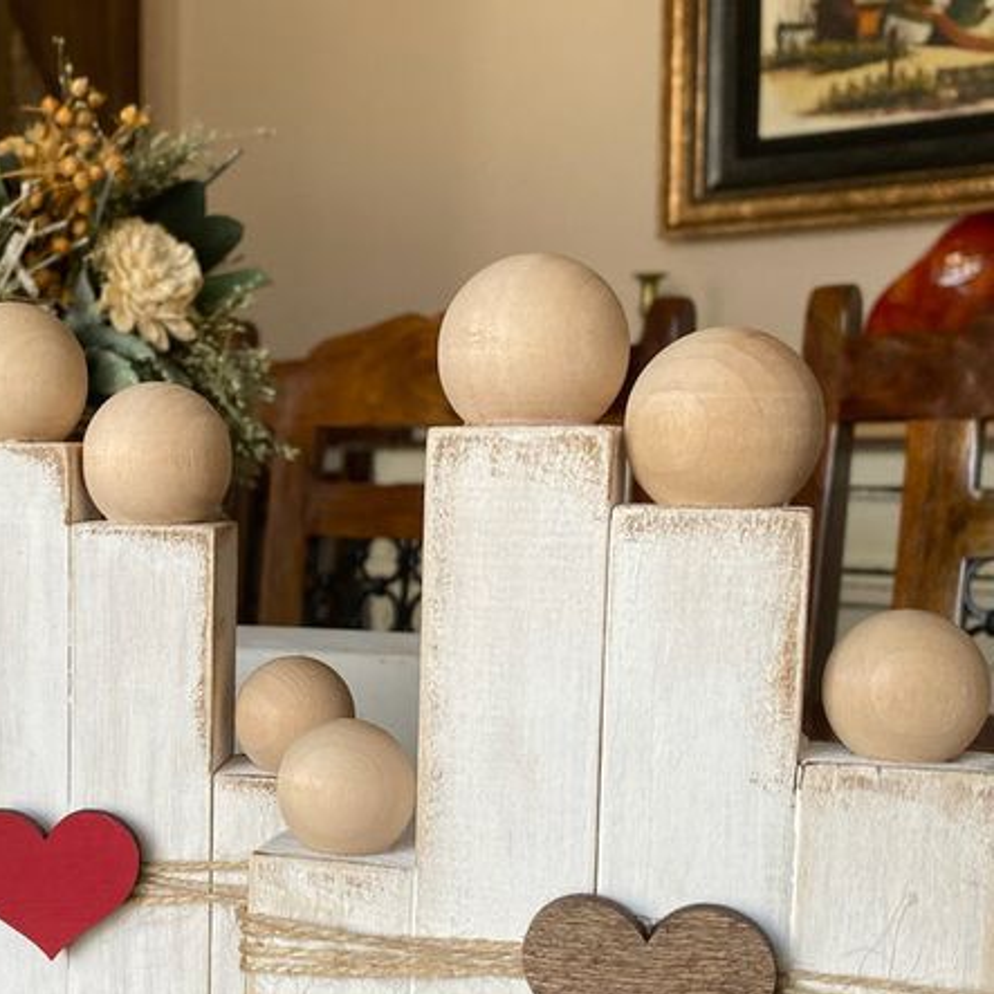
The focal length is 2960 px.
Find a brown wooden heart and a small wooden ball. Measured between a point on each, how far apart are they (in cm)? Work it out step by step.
Brown wooden heart: pixel (649, 983), depth ≈ 58.9 cm
Small wooden ball: pixel (532, 344), depth ≈ 58.4 cm
Difference in the image plane ≈ 12.9 cm
Depth difference = 58.9 - 58.4 = 0.5 cm
Total distance = √(difference in the image plane² + depth difference²) = √(12.9² + 0.5²) = 12.9 cm
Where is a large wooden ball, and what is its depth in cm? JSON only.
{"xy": [723, 420], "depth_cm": 57.3}
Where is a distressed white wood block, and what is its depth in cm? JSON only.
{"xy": [508, 838], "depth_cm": 60.5}
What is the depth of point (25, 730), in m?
0.681
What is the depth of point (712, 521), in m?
0.582
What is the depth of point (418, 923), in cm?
61.3
